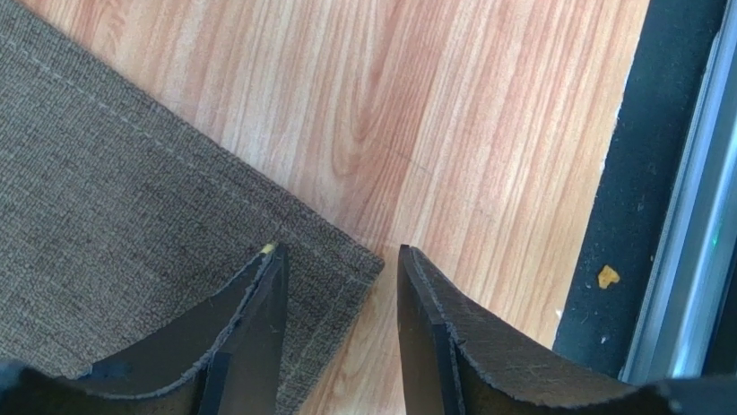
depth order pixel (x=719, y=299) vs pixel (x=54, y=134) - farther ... pixel (x=719, y=299)
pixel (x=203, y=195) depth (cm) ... 15
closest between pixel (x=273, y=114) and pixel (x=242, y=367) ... pixel (x=242, y=367)
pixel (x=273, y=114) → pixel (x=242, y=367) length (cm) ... 9
